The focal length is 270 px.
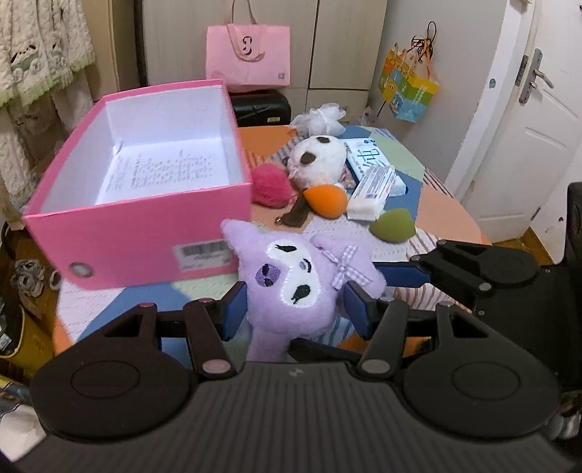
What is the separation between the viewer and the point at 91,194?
0.933 feet

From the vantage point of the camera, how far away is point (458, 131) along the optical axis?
2.515 ft

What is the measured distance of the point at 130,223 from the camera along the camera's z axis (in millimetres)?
178

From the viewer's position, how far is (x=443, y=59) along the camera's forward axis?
737mm

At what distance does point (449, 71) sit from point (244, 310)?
1.01m

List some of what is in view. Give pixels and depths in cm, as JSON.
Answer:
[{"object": "orange sponge", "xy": [326, 199], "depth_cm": 32.0}]

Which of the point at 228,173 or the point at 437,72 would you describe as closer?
the point at 228,173

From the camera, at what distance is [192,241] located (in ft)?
0.70

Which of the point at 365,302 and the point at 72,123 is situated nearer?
the point at 365,302

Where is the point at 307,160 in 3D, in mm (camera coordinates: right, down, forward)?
(16, -78, 324)

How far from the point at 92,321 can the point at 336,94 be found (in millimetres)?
1309

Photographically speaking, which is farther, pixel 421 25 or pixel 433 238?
pixel 421 25

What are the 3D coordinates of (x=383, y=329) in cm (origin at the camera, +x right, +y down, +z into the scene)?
(2.9, 3.5, 8.1)

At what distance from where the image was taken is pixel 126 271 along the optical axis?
214 millimetres

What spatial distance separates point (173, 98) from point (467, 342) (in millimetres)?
453

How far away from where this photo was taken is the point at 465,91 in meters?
0.69

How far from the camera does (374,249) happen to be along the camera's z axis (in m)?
0.31
